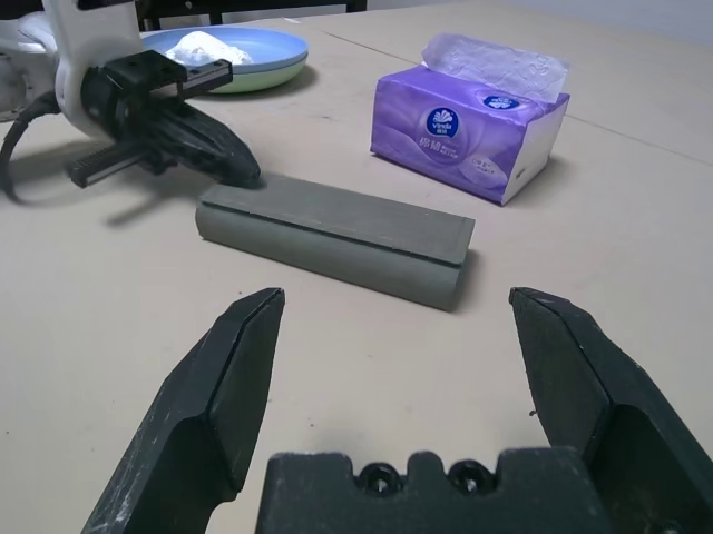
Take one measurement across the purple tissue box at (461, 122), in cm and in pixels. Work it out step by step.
Actual size ≈ 10.4 cm
Endpoints: (440, 179), (492, 43)
Apparent size = √((492 - 440)² + (179 - 43)²) = 146 px
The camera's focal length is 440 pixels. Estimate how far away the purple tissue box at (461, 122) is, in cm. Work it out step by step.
Depth = focal length × actual size / apparent size = 440 × 10.4 / 146 = 31.3 cm
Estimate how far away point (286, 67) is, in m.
0.463
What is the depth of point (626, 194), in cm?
34.4
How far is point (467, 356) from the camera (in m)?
0.206
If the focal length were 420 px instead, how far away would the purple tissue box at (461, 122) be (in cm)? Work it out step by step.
Depth = focal length × actual size / apparent size = 420 × 10.4 / 146 = 29.9 cm
